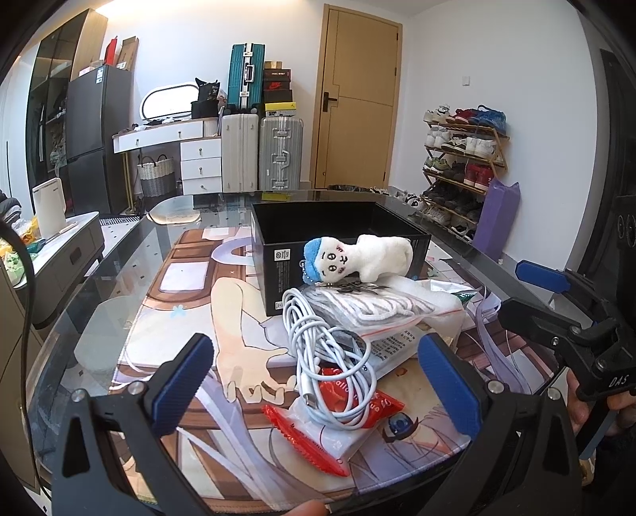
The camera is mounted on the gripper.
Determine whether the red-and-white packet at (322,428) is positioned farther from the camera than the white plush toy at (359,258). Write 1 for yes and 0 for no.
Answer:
0
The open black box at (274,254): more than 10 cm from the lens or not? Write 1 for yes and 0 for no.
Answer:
1
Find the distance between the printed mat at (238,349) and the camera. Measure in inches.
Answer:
7.2
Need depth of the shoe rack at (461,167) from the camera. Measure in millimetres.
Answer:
1467
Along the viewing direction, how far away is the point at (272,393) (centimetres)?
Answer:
15.3
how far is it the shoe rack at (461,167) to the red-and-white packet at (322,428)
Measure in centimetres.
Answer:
189.5
